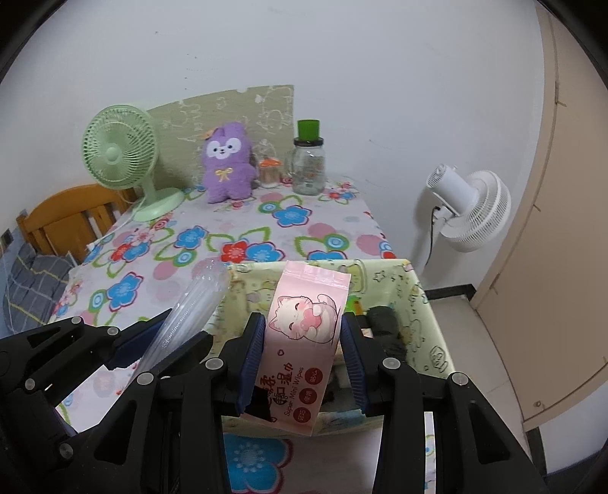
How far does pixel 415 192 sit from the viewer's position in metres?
0.740

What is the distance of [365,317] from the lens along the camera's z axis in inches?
9.20

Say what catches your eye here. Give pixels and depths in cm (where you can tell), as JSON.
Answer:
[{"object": "white floor fan", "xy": [471, 205], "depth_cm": 54.8}, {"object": "yellow-green fabric basket", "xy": [414, 304], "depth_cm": 20.7}, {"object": "clear pack", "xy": [190, 308]}]

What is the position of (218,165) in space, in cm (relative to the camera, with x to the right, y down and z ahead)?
(-20.8, -23.7, 52.3)

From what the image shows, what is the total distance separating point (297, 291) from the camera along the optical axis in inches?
5.03

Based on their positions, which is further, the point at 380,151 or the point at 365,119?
the point at 380,151

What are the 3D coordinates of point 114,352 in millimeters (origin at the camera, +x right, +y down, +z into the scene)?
(-95, 47, 84)

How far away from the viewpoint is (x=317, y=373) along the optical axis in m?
0.107

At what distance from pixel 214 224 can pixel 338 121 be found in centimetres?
44.4

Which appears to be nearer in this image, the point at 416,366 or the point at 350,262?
the point at 416,366

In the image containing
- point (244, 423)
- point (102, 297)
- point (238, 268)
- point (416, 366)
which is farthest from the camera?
point (102, 297)

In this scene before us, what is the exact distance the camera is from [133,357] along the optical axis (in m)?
0.097

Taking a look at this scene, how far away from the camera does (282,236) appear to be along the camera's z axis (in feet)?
1.452

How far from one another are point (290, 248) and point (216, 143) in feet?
1.209

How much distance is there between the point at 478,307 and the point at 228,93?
61.89 inches

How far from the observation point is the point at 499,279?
0.912 meters

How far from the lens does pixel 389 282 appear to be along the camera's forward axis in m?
0.253
